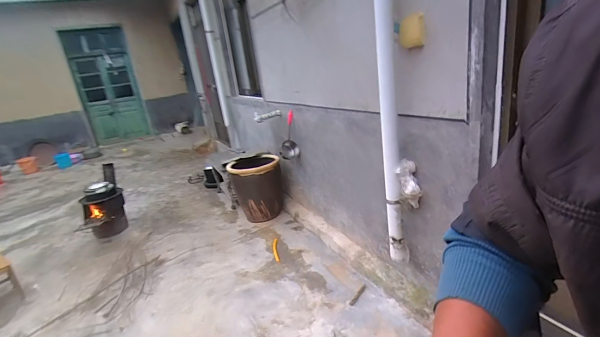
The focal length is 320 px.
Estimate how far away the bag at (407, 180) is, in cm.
155.4
